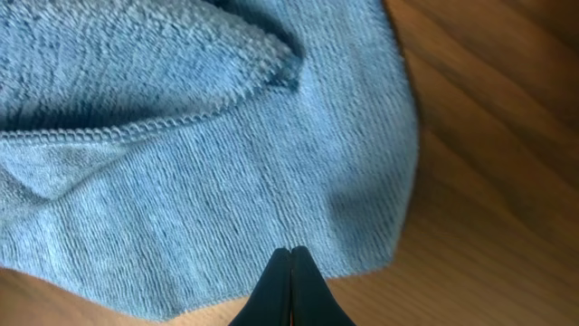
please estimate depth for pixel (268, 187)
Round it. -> 13 centimetres
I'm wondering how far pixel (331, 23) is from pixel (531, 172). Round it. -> 9 centimetres
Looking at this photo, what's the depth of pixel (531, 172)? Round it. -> 11 centimetres
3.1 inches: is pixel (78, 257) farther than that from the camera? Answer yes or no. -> Yes
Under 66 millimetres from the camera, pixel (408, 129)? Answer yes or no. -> No
